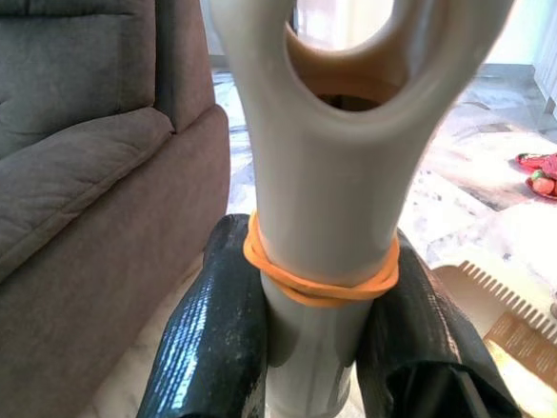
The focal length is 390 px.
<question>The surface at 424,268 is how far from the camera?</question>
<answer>7.3 centimeters</answer>
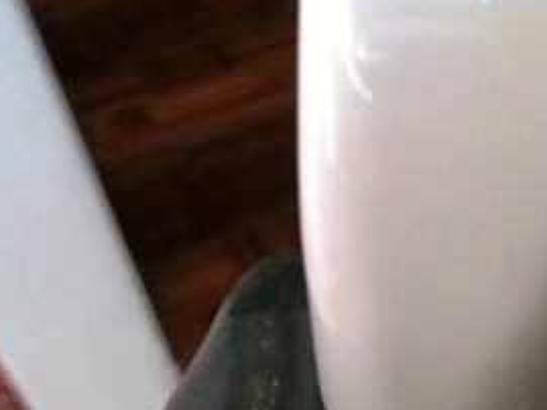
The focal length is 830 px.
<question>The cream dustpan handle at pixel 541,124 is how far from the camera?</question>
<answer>6.6 centimeters</answer>
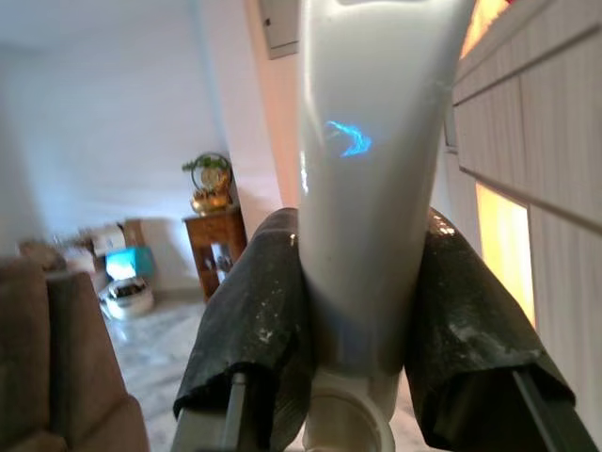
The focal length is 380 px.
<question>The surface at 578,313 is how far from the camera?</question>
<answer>83.1 centimeters</answer>
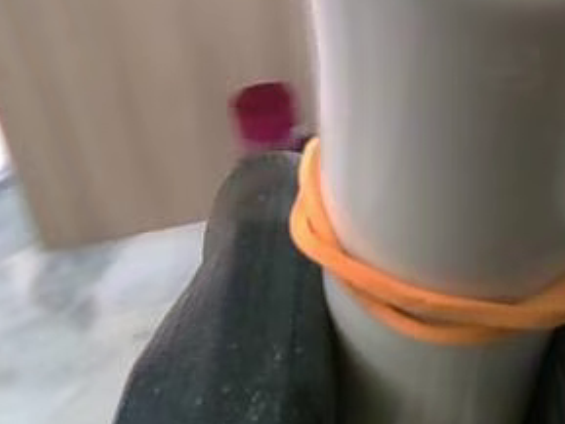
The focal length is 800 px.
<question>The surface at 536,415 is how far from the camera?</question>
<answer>7.2 centimeters</answer>
